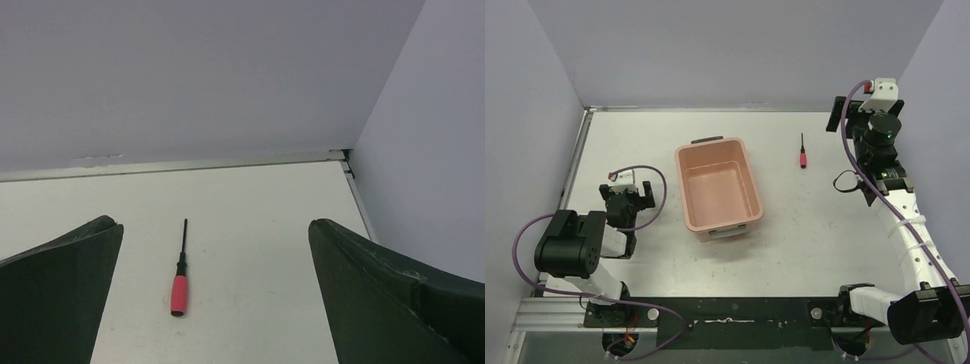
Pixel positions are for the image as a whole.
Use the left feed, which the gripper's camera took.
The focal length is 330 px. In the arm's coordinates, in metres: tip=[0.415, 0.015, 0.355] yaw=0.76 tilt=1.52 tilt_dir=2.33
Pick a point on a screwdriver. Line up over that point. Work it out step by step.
Screwdriver: pixel (180, 269)
Spot straight below the gripper: (215, 358)
Gap right in the image ≈ -0.053 m
Gap up in the image ≈ 0.120 m
Image right, in the arm's axes = (cos(yaw), sin(yaw)) = (cos(0.76), sin(0.76)) = (0.725, 0.689)
Image up, in the arm's axes = (-sin(yaw), cos(yaw)) = (-0.689, 0.725)
Move = gap right × image right + gap up × image up = -0.053 × (0.725, 0.689) + 0.120 × (-0.689, 0.725) = (-0.121, 0.050) m
Goal = tip + move = (0.415, 0.015) + (-0.121, 0.050) = (0.294, 0.065) m
Distance to move = √((-0.121)² + 0.050²) = 0.131 m
Already lined up (within 0.02 m)? 0.131 ≥ 0.02, so no
